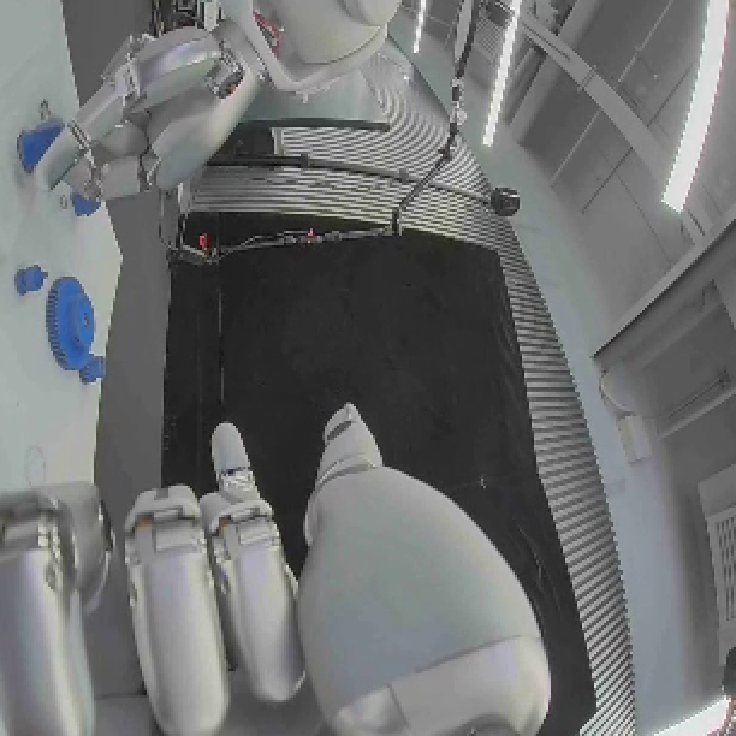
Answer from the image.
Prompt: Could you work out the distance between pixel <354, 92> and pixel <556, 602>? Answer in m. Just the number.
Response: 1.48

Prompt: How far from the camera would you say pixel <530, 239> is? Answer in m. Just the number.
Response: 1.99

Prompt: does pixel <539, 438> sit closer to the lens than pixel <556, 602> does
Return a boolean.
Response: false

